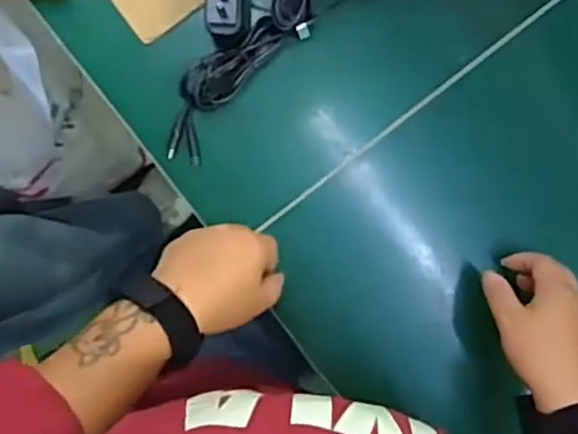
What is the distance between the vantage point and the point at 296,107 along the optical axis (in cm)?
63.0

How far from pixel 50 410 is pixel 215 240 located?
0.16m

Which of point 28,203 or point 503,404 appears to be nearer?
point 503,404

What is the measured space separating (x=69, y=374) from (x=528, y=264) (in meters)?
0.33

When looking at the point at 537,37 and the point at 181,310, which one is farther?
the point at 537,37

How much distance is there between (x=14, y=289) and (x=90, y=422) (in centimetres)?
30.1

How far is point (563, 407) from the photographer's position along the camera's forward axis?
0.46 meters

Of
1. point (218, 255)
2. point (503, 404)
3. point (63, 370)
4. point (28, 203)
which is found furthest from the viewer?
point (28, 203)

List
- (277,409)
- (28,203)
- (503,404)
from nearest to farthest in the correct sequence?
1. (277,409)
2. (503,404)
3. (28,203)

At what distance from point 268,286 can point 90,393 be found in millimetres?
152

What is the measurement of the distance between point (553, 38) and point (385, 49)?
0.16 m

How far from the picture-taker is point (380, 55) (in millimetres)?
629

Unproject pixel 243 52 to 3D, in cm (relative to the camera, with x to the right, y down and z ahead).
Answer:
(-3.5, -13.2, 59.0)

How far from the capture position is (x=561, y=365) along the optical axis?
0.47 meters

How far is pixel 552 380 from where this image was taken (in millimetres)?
468

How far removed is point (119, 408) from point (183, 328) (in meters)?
0.06

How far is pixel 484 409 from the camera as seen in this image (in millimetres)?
609

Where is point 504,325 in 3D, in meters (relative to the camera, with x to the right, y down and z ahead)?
(0.154, 0.077, 0.499)

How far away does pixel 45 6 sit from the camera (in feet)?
2.02

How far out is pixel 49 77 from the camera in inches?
37.46

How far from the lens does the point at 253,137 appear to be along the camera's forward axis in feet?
2.05

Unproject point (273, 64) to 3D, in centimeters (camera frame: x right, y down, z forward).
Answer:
(-1.1, -12.5, 60.5)

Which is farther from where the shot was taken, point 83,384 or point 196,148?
point 196,148
